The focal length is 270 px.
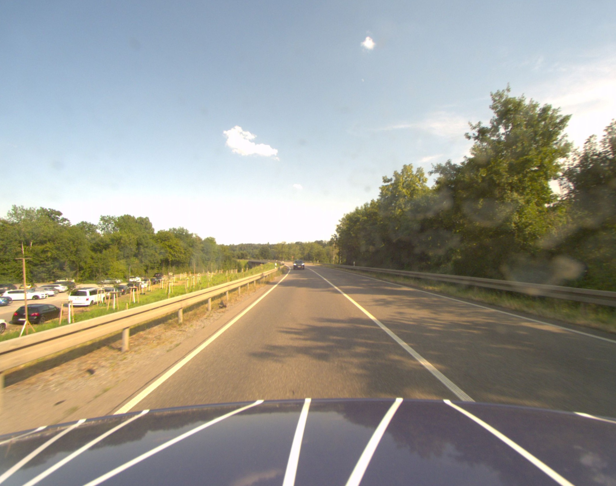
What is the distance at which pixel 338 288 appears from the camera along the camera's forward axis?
15.8m

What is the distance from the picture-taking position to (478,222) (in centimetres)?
1462

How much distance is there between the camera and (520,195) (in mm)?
12394

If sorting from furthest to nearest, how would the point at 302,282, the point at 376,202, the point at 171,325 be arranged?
the point at 376,202 > the point at 302,282 > the point at 171,325

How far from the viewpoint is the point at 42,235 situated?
64823 mm

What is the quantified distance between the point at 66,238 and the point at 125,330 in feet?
253

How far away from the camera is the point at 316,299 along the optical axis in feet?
37.6

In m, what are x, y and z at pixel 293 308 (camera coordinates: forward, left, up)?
(9.40, 0.52, -2.33)

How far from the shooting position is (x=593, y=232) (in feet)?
29.7

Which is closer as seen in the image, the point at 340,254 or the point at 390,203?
the point at 390,203

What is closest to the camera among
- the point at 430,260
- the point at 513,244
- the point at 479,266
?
the point at 513,244

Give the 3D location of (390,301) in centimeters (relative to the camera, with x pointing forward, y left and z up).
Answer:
(1057, -329, -232)

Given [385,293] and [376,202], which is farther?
[376,202]

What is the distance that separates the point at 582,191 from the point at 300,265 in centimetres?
3765

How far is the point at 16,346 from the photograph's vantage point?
13298 millimetres

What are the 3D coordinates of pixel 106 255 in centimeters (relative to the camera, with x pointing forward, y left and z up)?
(6590, 4923, -329)

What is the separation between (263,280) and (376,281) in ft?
29.2

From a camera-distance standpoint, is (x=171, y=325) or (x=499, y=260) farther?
(x=499, y=260)

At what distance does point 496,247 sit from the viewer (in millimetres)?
13203

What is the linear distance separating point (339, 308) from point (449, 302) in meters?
4.31

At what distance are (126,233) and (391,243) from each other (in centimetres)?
7949

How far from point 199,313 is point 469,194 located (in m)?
13.4

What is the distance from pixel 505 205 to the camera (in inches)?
471
